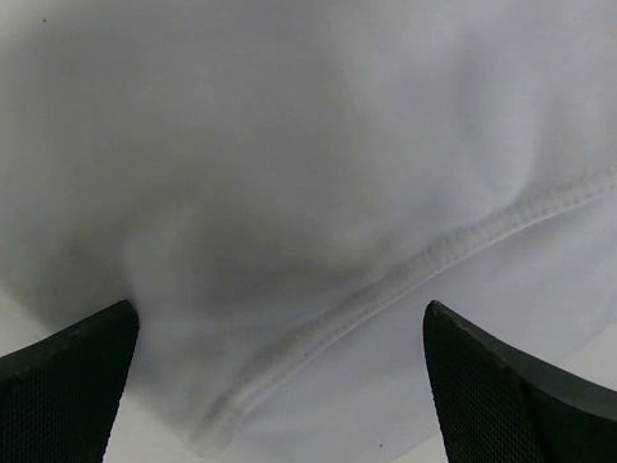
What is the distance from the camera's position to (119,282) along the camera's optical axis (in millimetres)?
143

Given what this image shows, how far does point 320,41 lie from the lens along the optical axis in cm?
13.0

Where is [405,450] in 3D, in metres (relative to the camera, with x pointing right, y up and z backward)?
(0.041, -0.092, -0.209)

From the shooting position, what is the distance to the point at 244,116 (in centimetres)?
13.3

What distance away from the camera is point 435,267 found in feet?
0.558

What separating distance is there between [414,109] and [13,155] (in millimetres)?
106

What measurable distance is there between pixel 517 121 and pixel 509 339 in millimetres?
87

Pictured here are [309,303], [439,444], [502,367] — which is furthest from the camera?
[439,444]

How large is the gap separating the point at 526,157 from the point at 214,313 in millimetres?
109

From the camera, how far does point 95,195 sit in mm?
131

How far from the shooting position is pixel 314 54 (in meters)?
0.131

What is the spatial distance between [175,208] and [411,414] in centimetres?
12.7

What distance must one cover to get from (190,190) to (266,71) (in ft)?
0.122

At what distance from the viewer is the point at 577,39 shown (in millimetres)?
148

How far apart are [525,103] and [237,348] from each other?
0.117 m

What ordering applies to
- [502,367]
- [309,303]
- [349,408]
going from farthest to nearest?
1. [349,408]
2. [309,303]
3. [502,367]

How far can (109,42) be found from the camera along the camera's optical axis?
0.118 m

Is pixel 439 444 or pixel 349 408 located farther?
pixel 439 444

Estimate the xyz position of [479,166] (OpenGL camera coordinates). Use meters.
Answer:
(0.053, 0.020, -0.157)

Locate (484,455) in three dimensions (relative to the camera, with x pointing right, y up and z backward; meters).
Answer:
(0.035, -0.044, -0.098)

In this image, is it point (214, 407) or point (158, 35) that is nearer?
point (158, 35)

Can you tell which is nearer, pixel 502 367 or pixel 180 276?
pixel 502 367

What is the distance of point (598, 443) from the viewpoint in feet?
0.200
